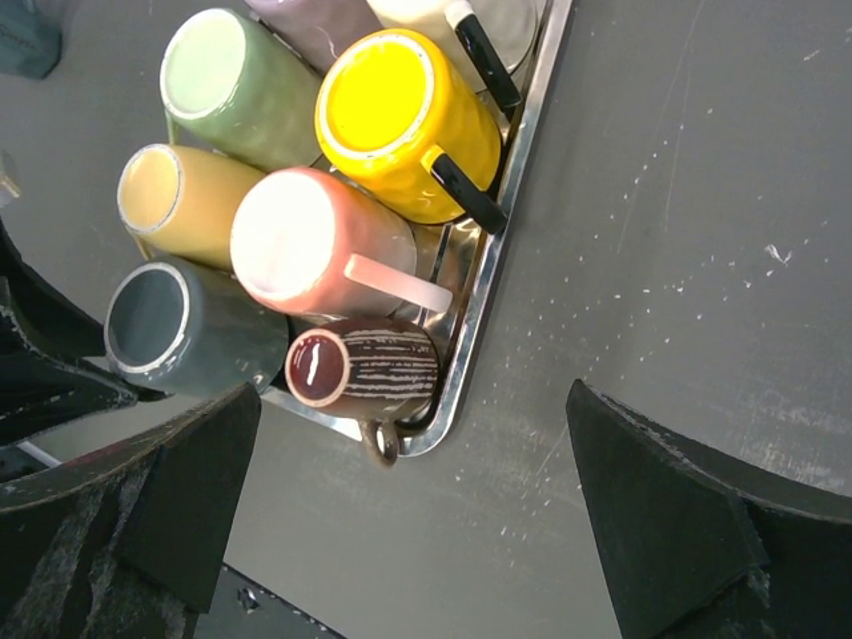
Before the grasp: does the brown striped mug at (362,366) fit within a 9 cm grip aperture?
yes
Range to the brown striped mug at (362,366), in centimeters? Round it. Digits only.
27
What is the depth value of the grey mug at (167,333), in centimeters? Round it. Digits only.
31
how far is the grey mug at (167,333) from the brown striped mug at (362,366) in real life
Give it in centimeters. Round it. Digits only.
13
